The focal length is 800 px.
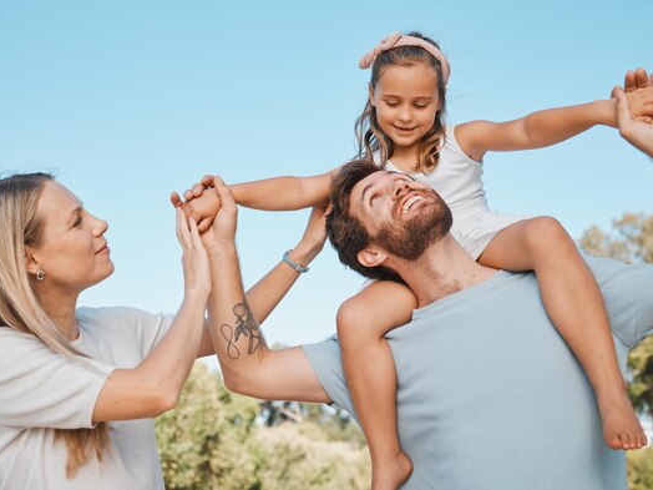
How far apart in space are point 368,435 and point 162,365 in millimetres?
770

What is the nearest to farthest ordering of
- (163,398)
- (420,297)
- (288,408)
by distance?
1. (163,398)
2. (420,297)
3. (288,408)

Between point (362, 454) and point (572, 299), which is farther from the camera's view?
point (362, 454)

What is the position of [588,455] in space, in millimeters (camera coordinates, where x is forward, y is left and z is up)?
(2590, -839, -674)

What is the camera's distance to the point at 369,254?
3050mm

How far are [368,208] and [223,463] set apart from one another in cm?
1445

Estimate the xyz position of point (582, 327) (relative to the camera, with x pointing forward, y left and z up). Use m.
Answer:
(2.61, -0.83, -0.27)

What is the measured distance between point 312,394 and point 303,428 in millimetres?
23822

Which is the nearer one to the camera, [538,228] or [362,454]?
[538,228]

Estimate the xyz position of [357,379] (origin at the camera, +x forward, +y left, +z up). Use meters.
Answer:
(2.74, -0.10, -0.46)

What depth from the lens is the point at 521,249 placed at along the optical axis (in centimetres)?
283

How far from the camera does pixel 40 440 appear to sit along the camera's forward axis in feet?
8.38

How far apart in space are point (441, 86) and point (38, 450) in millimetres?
2436

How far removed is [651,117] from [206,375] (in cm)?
1416

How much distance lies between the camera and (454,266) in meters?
2.93

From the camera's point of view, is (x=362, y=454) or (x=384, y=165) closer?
(x=384, y=165)

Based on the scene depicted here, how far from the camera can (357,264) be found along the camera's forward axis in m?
3.21

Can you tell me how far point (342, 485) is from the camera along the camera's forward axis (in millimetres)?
19048

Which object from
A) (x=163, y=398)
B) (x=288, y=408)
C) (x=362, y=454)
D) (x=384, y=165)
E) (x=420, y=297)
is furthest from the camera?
(x=288, y=408)

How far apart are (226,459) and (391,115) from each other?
14106 millimetres

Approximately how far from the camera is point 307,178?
3370 millimetres

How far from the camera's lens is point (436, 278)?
2.90m

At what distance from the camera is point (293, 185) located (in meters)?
3.29
